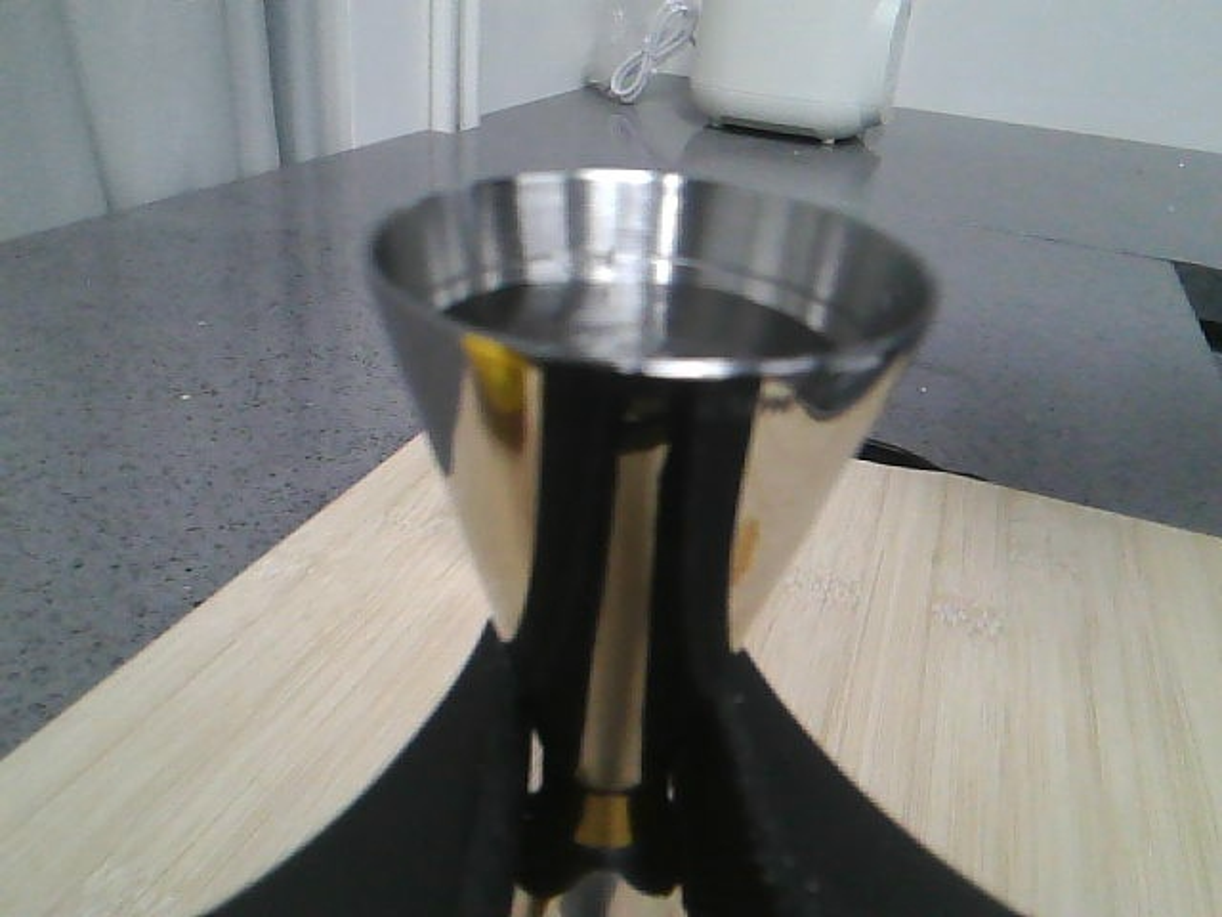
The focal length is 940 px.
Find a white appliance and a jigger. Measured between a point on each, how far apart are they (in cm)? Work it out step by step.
White appliance: at (783, 65), depth ≈ 94.5 cm
Jigger: at (715, 392), depth ≈ 6.1 cm
Difference across the image ≈ 38.9 cm
Depth difference = 94.5 − 6.1 = 88.4 cm
Straight-line distance = √(difference across the image² + depth difference²) = √(38.9² + 88.4²) = 96.6 cm
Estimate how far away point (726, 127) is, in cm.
102.4
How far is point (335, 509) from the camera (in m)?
0.286
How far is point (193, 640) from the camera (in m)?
0.232
